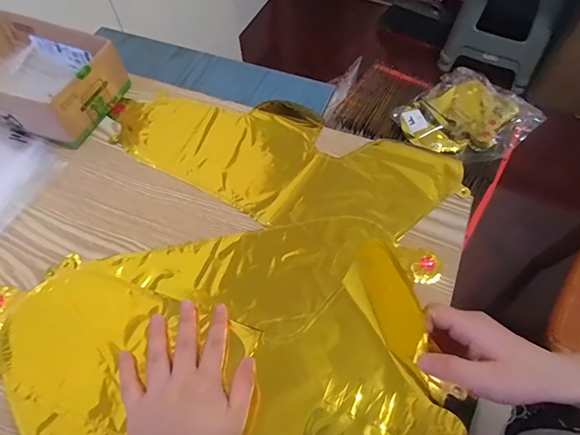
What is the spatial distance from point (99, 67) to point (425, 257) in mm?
447

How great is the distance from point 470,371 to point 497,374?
19 mm

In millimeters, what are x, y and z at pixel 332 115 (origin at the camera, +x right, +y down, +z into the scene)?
(89, -210, 835)

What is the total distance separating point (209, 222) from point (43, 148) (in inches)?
9.46

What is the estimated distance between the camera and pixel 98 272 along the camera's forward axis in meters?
0.416

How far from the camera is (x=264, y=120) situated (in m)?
0.526

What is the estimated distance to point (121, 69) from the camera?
527 mm

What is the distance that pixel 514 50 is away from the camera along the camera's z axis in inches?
62.20

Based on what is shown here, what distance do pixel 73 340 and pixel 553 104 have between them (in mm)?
1927

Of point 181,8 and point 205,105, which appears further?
point 181,8

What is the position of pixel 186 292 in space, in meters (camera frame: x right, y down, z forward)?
(-0.101, 0.073, 0.402)

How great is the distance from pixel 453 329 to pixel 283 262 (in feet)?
0.571

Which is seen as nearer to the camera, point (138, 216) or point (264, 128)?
point (138, 216)

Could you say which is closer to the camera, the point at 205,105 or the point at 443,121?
the point at 205,105

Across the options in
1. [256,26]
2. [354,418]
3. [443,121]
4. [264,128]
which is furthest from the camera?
[256,26]

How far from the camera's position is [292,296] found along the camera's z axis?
0.398m

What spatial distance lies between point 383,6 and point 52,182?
6.241 feet

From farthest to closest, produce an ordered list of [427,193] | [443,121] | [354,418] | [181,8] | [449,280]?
[181,8]
[443,121]
[427,193]
[449,280]
[354,418]

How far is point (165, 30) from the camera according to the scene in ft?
5.013

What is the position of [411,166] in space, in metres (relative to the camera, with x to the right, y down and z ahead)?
(0.147, -0.062, 0.483)

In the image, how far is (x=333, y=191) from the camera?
0.463 metres

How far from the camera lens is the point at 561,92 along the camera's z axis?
1.614 meters

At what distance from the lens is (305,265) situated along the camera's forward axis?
0.414 meters
